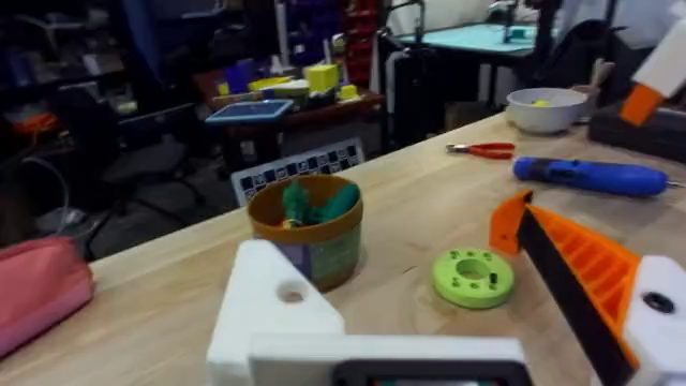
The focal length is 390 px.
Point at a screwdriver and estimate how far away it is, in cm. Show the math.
Pixel: (617, 178)
Opposite edges: (596, 191), (600, 162)
Apparent span = sqrt((600 - 596)^2 + (191 - 162)^2) = 29 px
Actual span: about 4.4 cm
Depth = focal length * actual span / apparent span = 390 * 4.4 / 29 = 59.2 cm
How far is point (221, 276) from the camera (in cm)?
52.1
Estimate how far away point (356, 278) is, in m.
0.49
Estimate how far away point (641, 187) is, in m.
0.56
